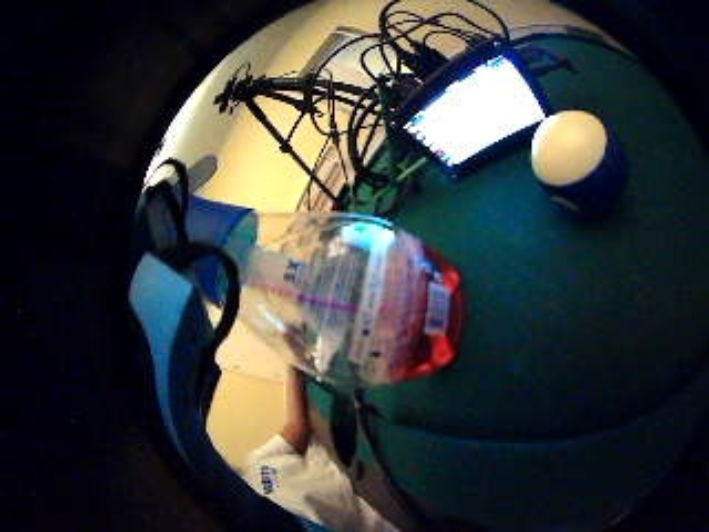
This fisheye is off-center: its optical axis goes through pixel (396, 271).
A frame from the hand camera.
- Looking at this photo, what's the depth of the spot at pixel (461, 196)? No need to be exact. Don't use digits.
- one hundred sixty-seven millimetres
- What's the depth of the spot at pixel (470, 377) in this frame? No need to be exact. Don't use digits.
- one hundred millimetres
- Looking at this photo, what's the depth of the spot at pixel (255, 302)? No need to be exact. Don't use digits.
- sixty-two millimetres
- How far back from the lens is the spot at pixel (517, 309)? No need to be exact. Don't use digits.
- ninety-one millimetres
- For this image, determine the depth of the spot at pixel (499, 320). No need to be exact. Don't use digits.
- ninety-nine millimetres
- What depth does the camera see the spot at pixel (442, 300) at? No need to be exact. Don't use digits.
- one hundred ten millimetres
